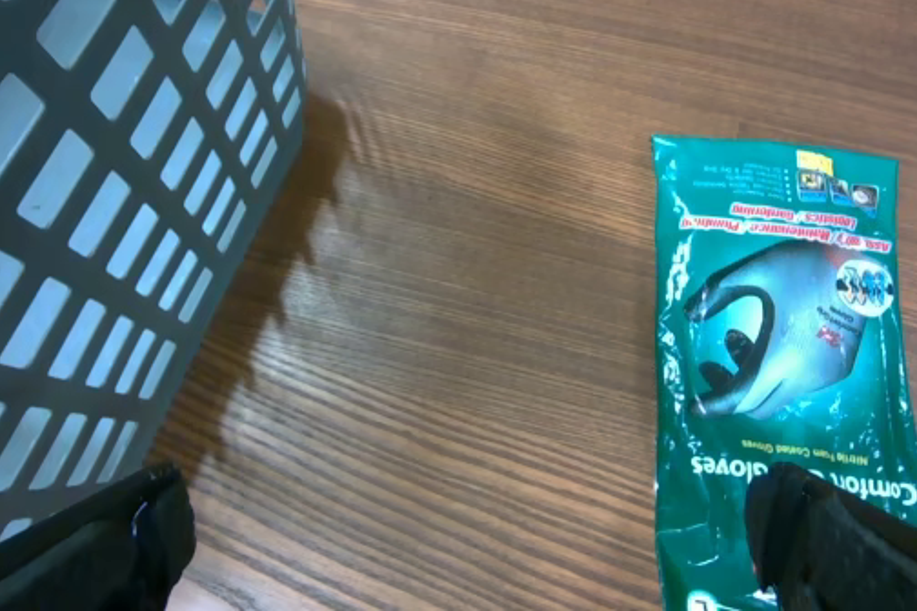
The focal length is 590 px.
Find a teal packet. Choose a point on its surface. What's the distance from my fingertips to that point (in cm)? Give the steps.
Where the fingertips would meet: pixel (472, 495), depth ≈ 9.5 cm
Teal packet: pixel (781, 350), depth ≈ 29.8 cm
Ahead = object depth - fingertip depth = 29.8 - 9.5 = 20.3 cm
Right of the fingertips ≈ 15.4 cm
Down from the fingertips ≈ -0.1 cm
Distance = √(ahead² + right² + down²) = √(20.3² + 15.4² + (-0.1)²) = 25.5 cm
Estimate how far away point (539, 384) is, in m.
0.308
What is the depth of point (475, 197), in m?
0.343
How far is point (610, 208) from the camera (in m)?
0.341
